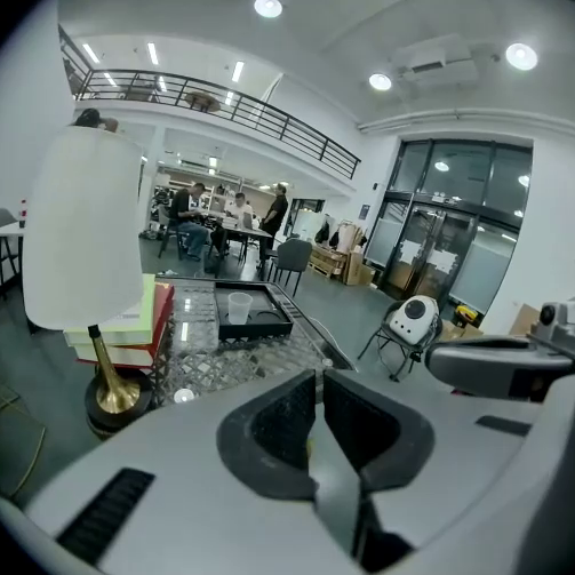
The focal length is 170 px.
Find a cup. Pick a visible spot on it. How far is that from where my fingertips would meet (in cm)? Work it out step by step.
Where the fingertips would meet: pixel (324, 366), depth ~ 11.0 cm
Cup: pixel (241, 309), depth ~ 43.9 cm
Ahead = object depth - fingertip depth = 43.9 - 11.0 = 32.9 cm
Right of the fingertips ~ -19.6 cm
Down from the fingertips ~ 0.6 cm
Distance = sqrt(ahead**2 + right**2 + down**2) = sqrt(32.9**2 + (-19.6)**2 + 0.6**2) = 38.3 cm
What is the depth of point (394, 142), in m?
3.891
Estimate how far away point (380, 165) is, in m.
4.317
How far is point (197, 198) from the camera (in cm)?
231.2
